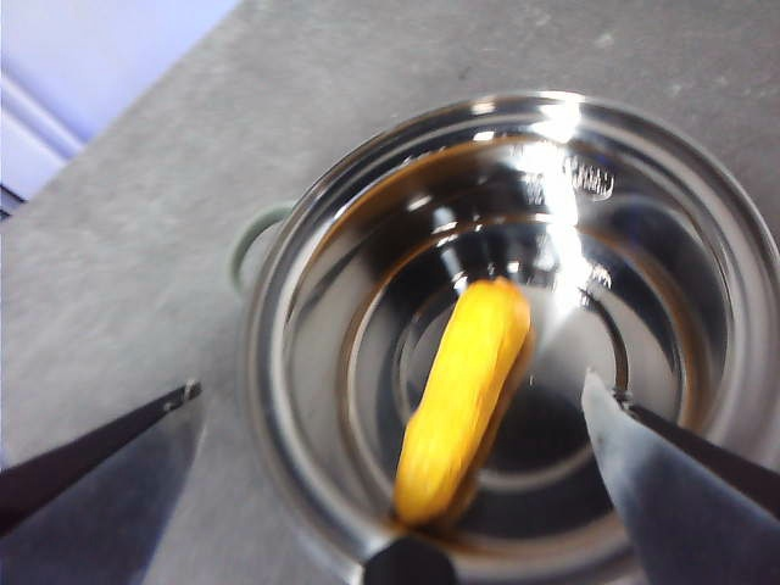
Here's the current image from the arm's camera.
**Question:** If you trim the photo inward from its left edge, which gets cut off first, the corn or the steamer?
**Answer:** The steamer.

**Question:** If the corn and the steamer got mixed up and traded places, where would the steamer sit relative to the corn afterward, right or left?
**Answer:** Right.

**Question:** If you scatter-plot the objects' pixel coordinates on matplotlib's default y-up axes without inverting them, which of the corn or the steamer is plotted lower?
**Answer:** The steamer.

